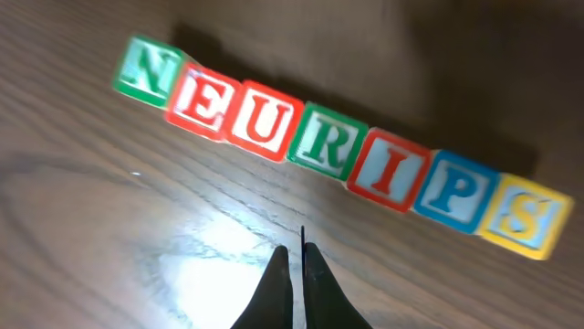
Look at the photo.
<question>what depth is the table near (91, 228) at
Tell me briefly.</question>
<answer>The depth is 17.8 centimeters.</answer>
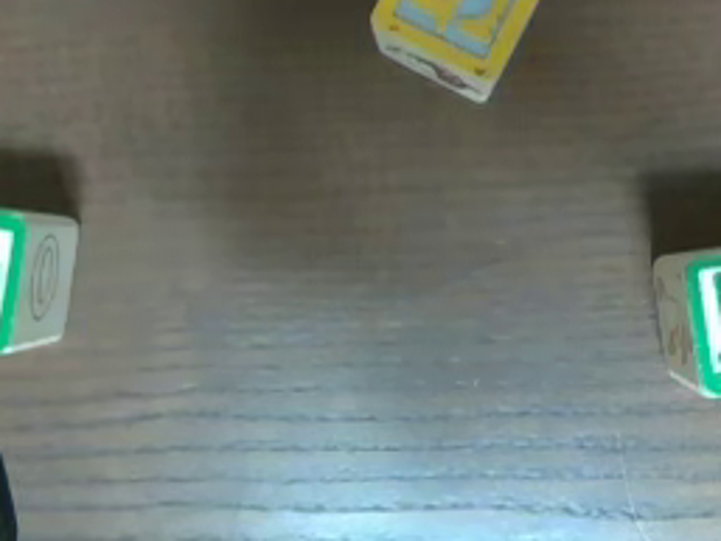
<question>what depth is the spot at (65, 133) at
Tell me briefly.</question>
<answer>The depth is 22.9 centimeters.</answer>
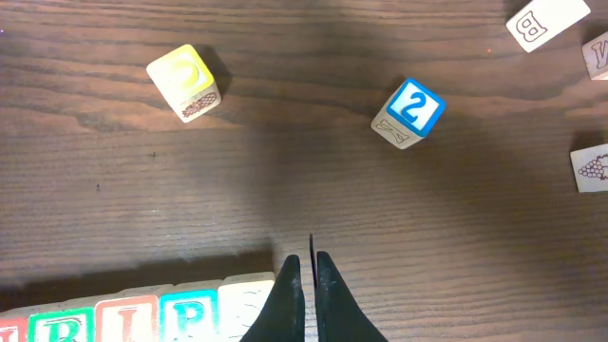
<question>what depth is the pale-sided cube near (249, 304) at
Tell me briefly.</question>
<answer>The depth is 16.0 centimeters.</answer>
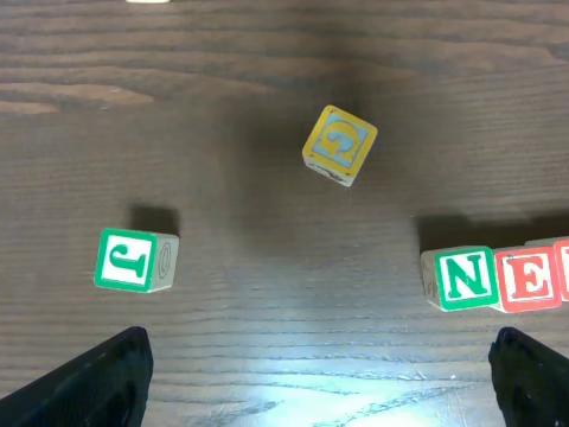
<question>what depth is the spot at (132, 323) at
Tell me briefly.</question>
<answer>The depth is 23.2 centimeters.</answer>
